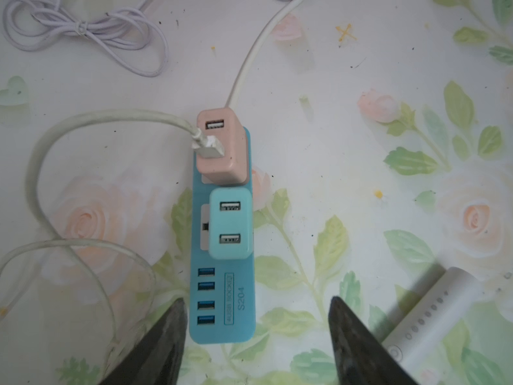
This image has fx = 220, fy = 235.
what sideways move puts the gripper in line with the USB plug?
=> 1.2 in left
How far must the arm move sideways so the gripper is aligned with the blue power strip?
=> 0.4 in left
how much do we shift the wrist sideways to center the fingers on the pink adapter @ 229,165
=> 0.7 in left
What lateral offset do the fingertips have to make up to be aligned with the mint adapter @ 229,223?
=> 0.7 in left
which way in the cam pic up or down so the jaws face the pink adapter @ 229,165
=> up
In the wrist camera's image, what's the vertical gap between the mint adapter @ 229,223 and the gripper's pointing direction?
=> 0.5 in up
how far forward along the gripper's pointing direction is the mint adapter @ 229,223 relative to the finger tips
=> 1.8 in
